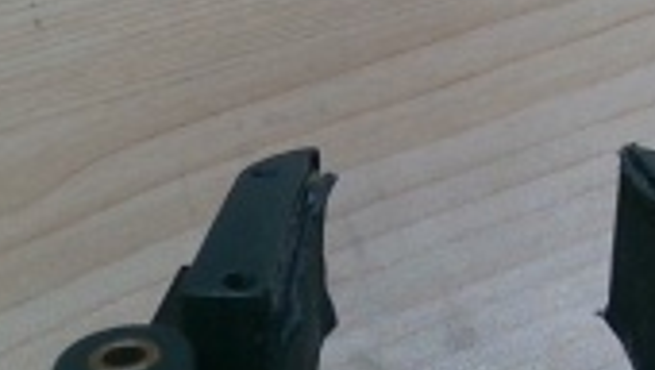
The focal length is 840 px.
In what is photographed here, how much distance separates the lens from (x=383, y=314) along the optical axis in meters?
0.15

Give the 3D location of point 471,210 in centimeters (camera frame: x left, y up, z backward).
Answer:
(-2.7, -0.5, -15.6)

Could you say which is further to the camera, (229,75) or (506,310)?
(229,75)

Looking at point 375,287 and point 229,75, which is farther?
point 229,75

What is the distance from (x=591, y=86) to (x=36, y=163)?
0.369 feet

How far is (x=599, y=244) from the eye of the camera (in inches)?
5.92

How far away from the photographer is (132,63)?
0.18 meters

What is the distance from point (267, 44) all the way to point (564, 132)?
65 millimetres

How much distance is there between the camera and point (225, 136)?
0.17 metres

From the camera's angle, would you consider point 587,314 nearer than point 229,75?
Yes

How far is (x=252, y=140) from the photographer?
16.9 cm

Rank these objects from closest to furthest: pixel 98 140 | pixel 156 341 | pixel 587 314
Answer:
pixel 156 341
pixel 587 314
pixel 98 140

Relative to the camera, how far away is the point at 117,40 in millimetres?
184

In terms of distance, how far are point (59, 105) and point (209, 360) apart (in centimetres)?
11.4

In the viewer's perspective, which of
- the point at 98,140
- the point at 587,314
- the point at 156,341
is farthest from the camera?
the point at 98,140

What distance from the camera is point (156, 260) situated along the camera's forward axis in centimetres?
15.8

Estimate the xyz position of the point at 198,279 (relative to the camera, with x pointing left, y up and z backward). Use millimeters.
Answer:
(12, -9, -78)

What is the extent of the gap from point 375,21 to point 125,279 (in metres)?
0.07

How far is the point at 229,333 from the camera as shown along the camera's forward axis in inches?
3.01

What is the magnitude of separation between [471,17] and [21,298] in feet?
0.35

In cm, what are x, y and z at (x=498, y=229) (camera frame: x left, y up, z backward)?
(-3.2, -0.8, -15.4)

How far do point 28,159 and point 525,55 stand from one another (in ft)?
0.34

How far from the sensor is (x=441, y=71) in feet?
0.56
